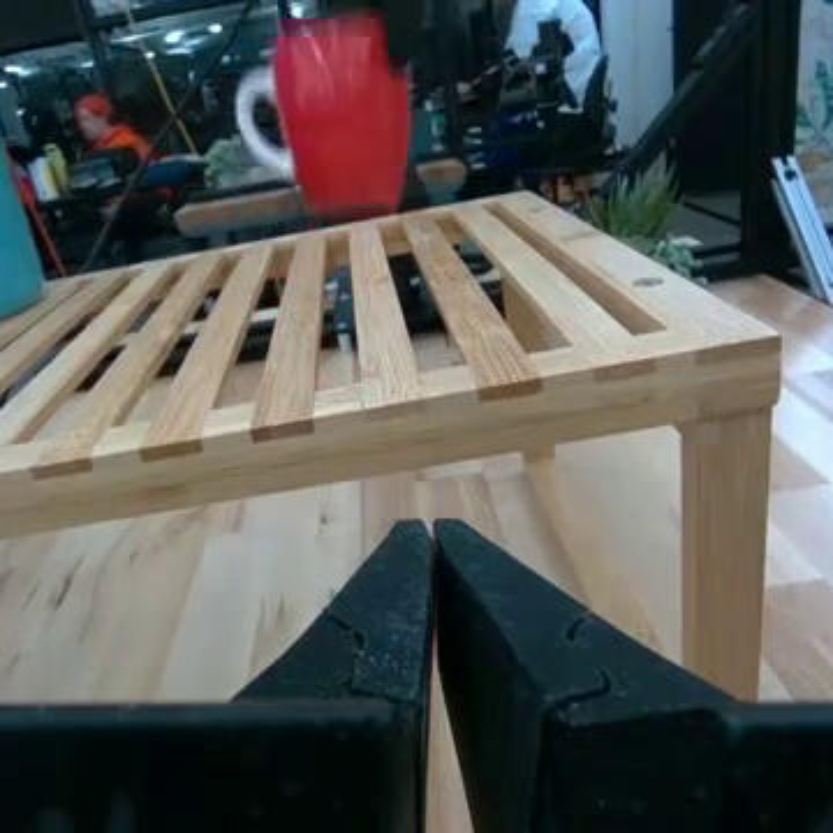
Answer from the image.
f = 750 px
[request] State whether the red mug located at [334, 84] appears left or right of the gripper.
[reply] Left.
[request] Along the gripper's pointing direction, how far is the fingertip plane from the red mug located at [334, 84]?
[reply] 40.1 centimeters.
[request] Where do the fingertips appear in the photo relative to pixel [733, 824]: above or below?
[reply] Above.
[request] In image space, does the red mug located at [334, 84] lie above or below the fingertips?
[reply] Above.
